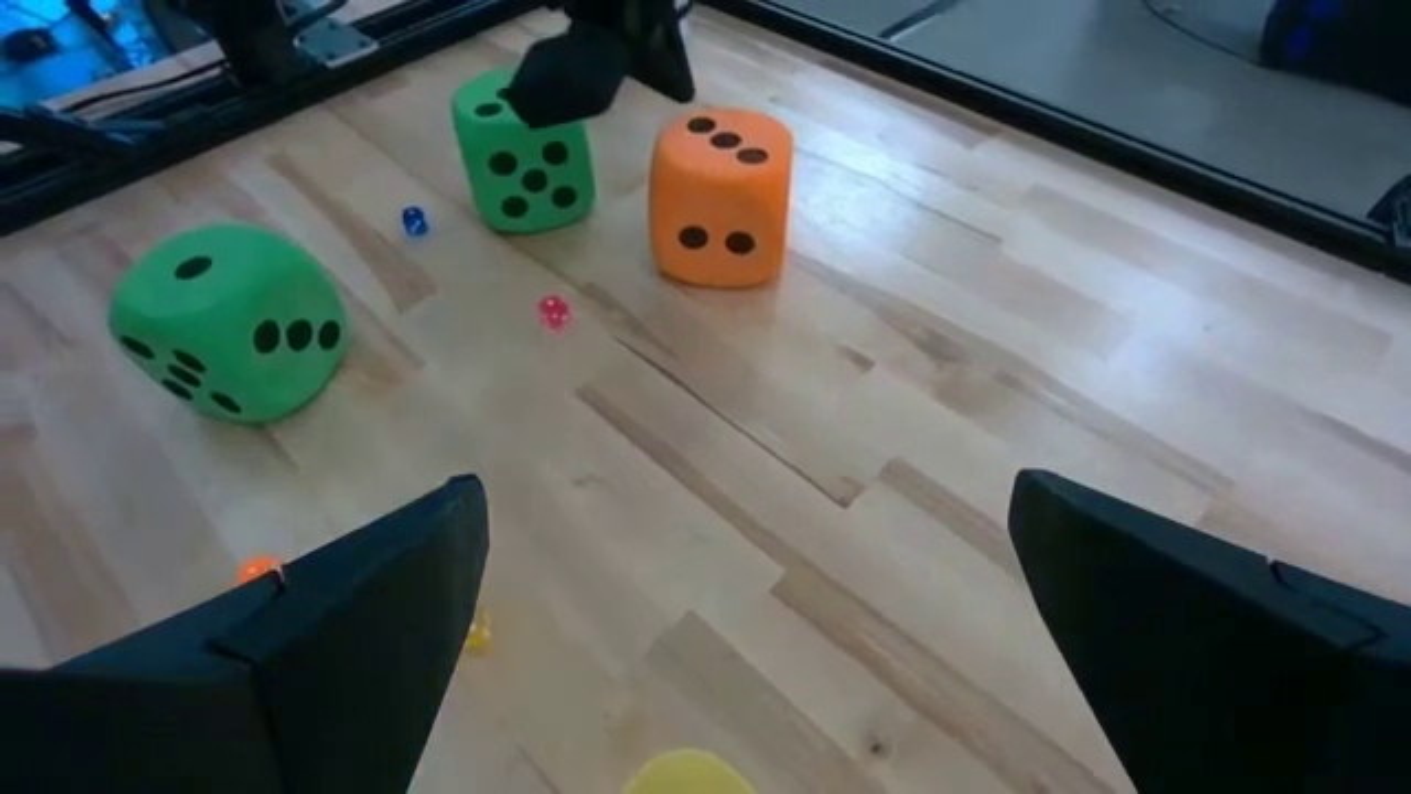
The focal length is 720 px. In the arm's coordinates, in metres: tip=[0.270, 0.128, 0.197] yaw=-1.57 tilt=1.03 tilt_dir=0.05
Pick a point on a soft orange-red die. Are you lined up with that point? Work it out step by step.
Soft orange-red die: at (722, 157)
Going straight down, the gripper lands at: (775, 784)
Gap right in the picture ≈ -0.012 m
Gap up in the picture ≈ 0.300 m
Picture right, in the arm's axes = (cos(yaw), sin(yaw)) = (cos(-1.57), sin(-1.57)) = (0.001, -1.000)
Picture up, in the arm's axes = (-sin(yaw), cos(yaw)) = (1.000, 0.001)
Move = gap right × picture right + gap up × picture up = -0.012 × (0.001, -1.000) + 0.300 × (1.000, 0.001) = (0.300, 0.012) m
Goal = tip + move = (0.270, 0.128) + (0.300, 0.012) = (0.570, 0.140) m
Distance to move = √(0.300² + 0.012²) = 0.300 m
Lined up (within 0.02 m)? 0.300 ≥ 0.02, so no
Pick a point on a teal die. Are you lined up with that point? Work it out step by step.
Teal die: at (525, 164)
Going straight down, the gripper lands at: (775, 784)
Gap right in the picture ≈ -0.136 m
Gap up in the picture ≈ 0.338 m
Picture right, in the arm's axes = (cos(yaw), sin(yaw)) = (cos(-1.57), sin(-1.57)) = (0.001, -1.000)
Picture up, in the arm's axes = (-sin(yaw), cos(yaw)) = (1.000, 0.001)
Move = gap right × picture right + gap up × picture up = -0.136 × (0.001, -1.000) + 0.338 × (1.000, 0.001) = (0.338, 0.136) m
Goal = tip + move = (0.270, 0.128) + (0.338, 0.136) = (0.608, 0.264) m
Distance to move = √(0.338² + 0.136²) = 0.364 m
Lined up (within 0.02 m)? 0.364 ≥ 0.02, so no
